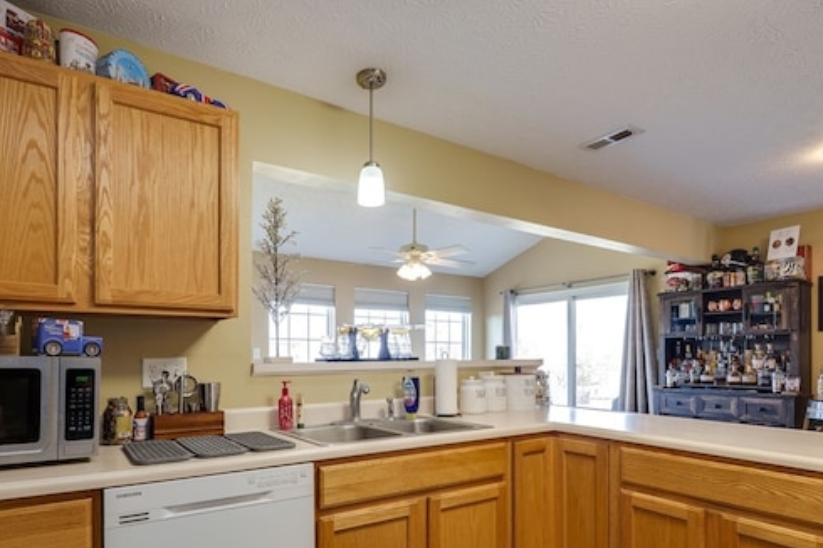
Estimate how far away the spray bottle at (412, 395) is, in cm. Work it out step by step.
Opposite edges: (410, 375), (412, 416)
Real size: about 20.9 cm
Apparent size = sqrt((412 - 410)^2 + (416 - 375)^2) = 41 px
Focal length: about 490 px
Depth = focal length * real size / apparent size = 490 * 20.9 / 41 = 249.8 cm
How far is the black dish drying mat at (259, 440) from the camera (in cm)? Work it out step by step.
Opposite edges: (229, 440), (292, 441)
Real size: about 22.6 cm
Apparent size = sqrt((292 - 229)^2 + (441 - 440)^2) = 63 px
Depth = focal length * real size / apparent size = 490 * 22.6 / 63 = 175.8 cm
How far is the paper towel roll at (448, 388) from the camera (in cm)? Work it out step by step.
Opposite edges: (445, 359), (446, 416)
Real size: about 30.1 cm
Apparent size = sqrt((446 - 445)^2 + (416 - 359)^2) = 57 px
Depth = focal length * real size / apparent size = 490 * 30.1 / 57 = 258.8 cm
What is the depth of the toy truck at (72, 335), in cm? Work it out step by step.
Opposite edges: (33, 337), (103, 339)
Real size: about 21.9 cm
Apparent size = sqrt((103 - 33)^2 + (339 - 337)^2) = 70 px
Depth = focal length * real size / apparent size = 490 * 21.9 / 70 = 153.3 cm
